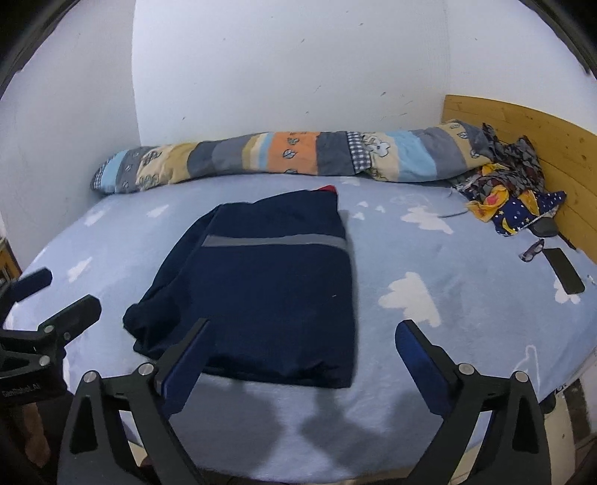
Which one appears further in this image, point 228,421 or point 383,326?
point 383,326

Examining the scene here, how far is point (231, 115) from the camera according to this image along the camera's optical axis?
1026mm

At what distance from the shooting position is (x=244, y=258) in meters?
0.286

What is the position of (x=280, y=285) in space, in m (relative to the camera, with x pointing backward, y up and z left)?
(-0.255, -0.033, 0.025)

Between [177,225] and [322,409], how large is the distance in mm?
477

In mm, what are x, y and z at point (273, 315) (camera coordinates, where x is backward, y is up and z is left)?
(-227, -59, 30)

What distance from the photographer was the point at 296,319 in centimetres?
22.2

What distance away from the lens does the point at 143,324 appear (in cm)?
19.5

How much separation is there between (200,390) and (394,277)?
292 millimetres

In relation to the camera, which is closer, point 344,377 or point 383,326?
point 344,377

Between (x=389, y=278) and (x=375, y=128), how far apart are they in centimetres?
109.4

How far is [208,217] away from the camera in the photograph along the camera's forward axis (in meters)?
0.369

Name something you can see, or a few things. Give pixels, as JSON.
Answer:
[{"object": "phone", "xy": [565, 271]}, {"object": "wooden headboard", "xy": [522, 131]}]

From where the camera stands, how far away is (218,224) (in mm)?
344

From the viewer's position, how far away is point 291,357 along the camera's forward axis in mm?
193

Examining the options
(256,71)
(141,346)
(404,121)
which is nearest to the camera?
(141,346)

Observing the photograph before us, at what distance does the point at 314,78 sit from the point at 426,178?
31.29 inches

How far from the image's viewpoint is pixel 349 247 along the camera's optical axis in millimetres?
383
